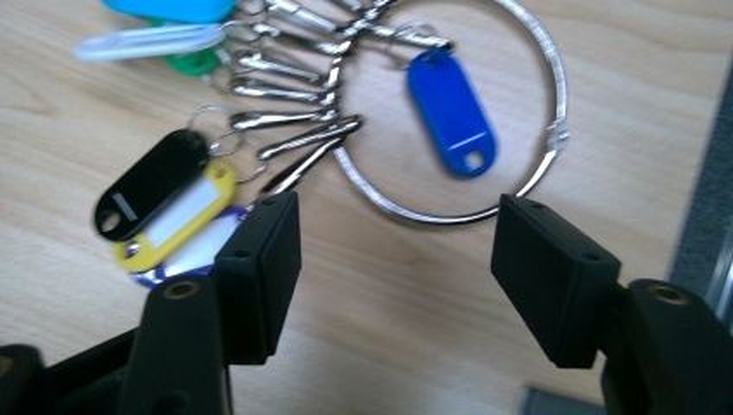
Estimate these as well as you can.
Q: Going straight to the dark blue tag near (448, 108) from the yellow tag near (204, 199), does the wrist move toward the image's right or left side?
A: right
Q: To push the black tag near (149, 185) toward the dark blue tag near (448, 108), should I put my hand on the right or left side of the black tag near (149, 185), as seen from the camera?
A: left
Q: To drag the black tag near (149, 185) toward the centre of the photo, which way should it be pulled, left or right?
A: right
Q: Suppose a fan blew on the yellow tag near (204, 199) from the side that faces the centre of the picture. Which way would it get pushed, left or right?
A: left
